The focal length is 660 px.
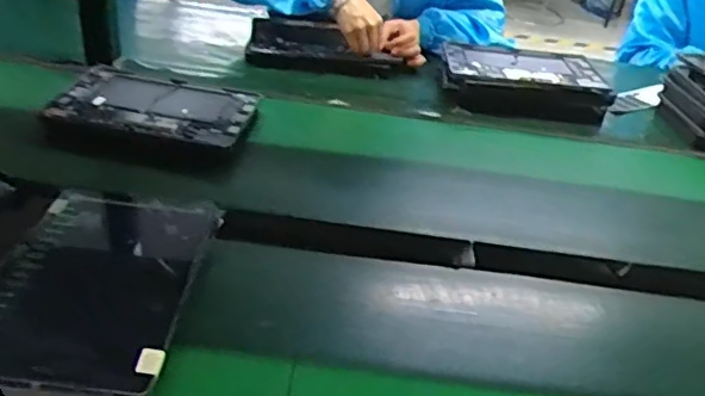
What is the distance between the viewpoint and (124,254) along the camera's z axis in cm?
64.5

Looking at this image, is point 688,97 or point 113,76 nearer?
point 113,76

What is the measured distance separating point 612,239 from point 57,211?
672mm

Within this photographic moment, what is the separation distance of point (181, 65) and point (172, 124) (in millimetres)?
245

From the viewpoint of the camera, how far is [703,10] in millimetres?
1377

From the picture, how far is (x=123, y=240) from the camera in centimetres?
66.0

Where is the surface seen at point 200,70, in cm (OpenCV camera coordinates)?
(-24.3, -20.3, 106.2)

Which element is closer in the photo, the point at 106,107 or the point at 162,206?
the point at 162,206

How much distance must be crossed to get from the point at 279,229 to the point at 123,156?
236 millimetres

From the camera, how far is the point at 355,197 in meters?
0.827

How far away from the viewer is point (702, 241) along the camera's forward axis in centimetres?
89.3

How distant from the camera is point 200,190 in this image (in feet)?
2.628

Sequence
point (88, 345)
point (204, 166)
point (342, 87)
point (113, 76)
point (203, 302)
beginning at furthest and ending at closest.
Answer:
1. point (342, 87)
2. point (113, 76)
3. point (204, 166)
4. point (203, 302)
5. point (88, 345)

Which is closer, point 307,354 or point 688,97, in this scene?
point 307,354

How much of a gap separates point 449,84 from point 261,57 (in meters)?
0.310

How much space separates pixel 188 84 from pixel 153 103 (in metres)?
0.072

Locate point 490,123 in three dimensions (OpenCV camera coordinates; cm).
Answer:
(20.9, -11.3, 101.0)

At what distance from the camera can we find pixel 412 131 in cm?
97.7

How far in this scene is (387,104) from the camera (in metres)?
1.046

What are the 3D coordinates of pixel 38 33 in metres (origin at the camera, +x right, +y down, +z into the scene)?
(-0.639, -0.333, 1.350)

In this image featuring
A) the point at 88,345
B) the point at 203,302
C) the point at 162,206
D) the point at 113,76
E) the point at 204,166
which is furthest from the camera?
the point at 113,76

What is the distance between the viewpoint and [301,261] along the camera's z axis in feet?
2.340

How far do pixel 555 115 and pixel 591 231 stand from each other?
0.237 metres
